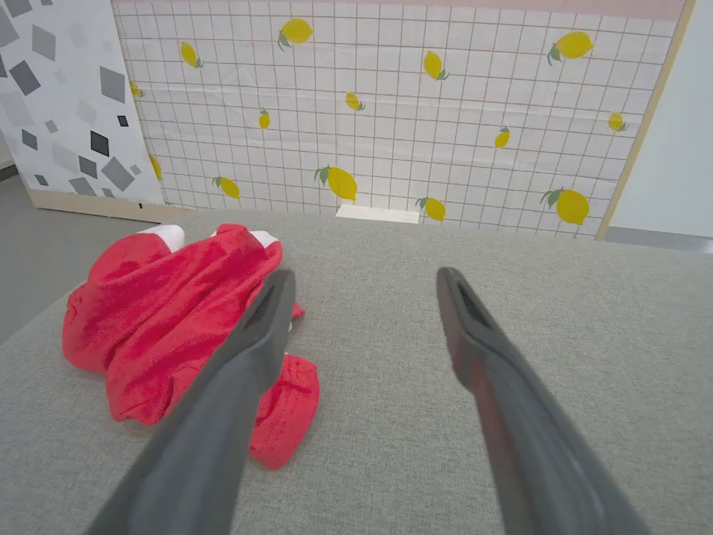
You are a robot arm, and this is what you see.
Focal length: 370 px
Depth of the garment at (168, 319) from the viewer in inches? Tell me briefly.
Roughly 9 inches.

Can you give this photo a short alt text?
A gripper reaches over a grey surface where a crumpled piece of fabric lies in front of a patterned backdrop.

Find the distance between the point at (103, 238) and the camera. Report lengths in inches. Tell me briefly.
43 inches.

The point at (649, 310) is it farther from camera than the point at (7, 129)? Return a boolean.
false

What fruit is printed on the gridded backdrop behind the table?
yellow lemons

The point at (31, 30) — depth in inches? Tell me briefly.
I'd estimate 34 inches.

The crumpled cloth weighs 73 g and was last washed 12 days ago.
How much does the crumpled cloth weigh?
73 g

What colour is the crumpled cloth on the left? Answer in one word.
Red

